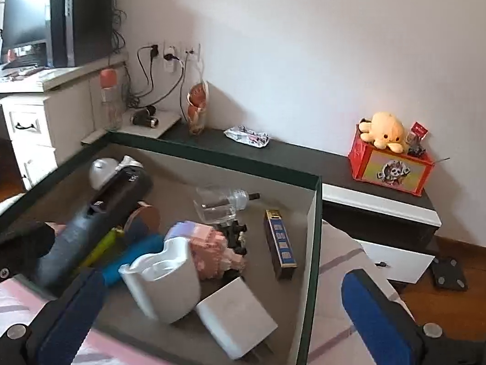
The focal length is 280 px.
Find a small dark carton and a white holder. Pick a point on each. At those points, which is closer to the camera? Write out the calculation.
Small dark carton: pixel (280, 244), depth ≈ 25.9 cm
White holder: pixel (162, 285), depth ≈ 18.3 cm
Depths: 18.3 < 25.9
Closer to the camera: white holder
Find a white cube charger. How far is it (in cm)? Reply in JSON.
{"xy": [236, 312], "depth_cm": 18.6}
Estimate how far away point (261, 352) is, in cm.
18.7
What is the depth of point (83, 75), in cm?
96.9
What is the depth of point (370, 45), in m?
0.913
